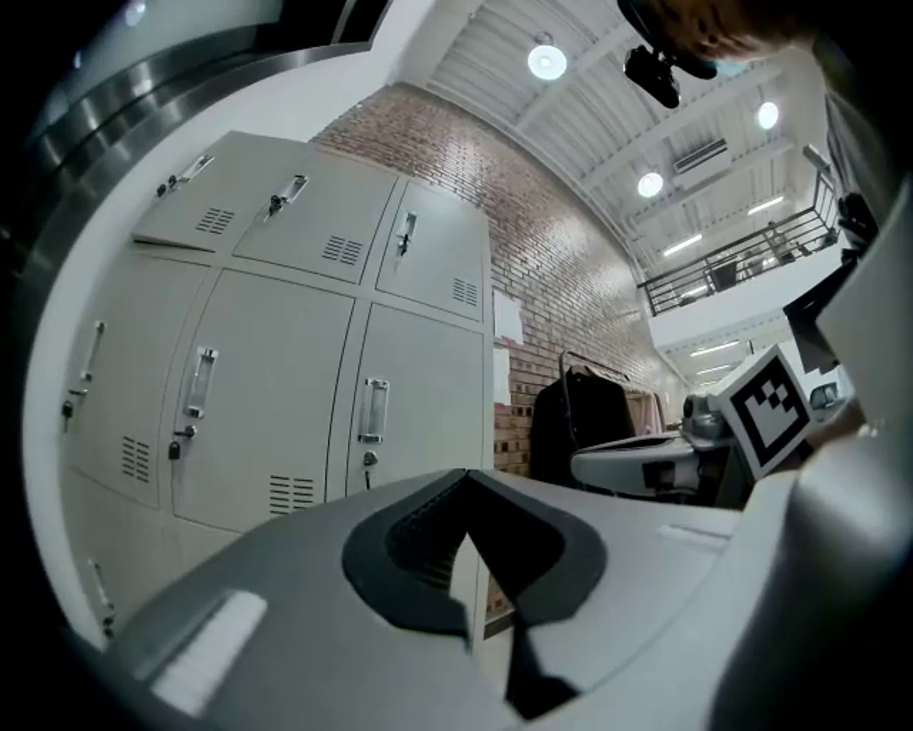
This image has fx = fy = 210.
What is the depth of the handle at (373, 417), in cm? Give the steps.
Physical size ≈ 10.8 cm
Endpoints: (370, 443), (378, 379)
Size in the image = √((378 − 370)² + (443 − 379)²) = 64 px
Depth = focal length × physical size ÷ size in the image = 210 × 10.8 ÷ 64 = 35.4 cm
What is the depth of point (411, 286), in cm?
44.2
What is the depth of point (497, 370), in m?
1.070
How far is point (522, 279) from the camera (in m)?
1.391
